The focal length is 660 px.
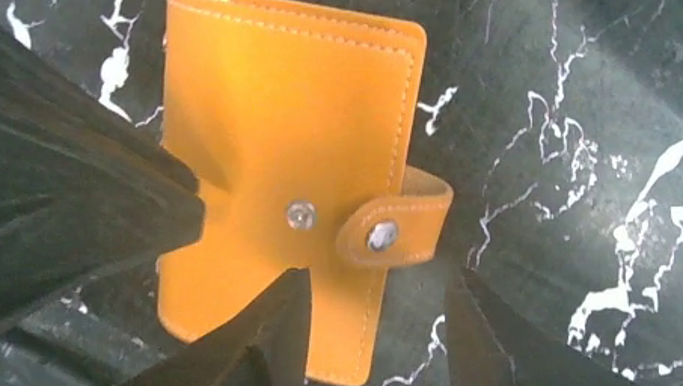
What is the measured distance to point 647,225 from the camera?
0.19m

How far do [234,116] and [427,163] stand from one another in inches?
2.38

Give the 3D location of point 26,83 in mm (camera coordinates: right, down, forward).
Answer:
(-57, -20, 123)

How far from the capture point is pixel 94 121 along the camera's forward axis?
0.14 meters

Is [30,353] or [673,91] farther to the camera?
[30,353]

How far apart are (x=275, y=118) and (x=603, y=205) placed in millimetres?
101

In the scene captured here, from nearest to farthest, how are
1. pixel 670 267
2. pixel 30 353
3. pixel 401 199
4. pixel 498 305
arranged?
1. pixel 498 305
2. pixel 401 199
3. pixel 670 267
4. pixel 30 353

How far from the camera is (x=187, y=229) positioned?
159 millimetres

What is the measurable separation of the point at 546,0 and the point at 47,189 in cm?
13.2

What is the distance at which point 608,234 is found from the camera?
0.635 feet

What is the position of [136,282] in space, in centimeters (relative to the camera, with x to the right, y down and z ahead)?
(-7.2, 3.2, 23.7)

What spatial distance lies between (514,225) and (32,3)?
0.539 feet

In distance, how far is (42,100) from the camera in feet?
0.41

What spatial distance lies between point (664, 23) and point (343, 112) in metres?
0.09

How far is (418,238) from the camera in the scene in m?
0.18

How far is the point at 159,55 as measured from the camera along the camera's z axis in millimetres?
205

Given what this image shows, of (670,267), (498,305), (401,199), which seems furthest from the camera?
(670,267)

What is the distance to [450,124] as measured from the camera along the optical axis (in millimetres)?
193

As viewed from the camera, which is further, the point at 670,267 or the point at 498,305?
the point at 670,267

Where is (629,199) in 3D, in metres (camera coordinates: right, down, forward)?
(0.086, 0.002, 0.189)

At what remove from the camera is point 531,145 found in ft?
0.62

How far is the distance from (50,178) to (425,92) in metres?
0.11
